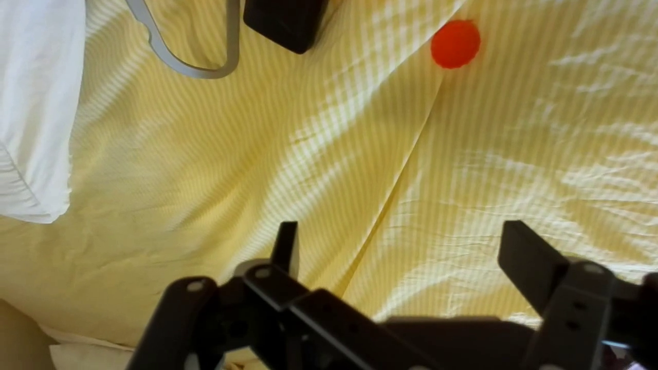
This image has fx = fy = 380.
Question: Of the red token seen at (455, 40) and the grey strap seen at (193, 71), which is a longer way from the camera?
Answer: the grey strap

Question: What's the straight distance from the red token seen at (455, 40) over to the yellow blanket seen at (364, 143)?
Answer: 11.4cm

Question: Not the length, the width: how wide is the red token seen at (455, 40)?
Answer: 3.2cm

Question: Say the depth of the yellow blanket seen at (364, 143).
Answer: 33.3cm

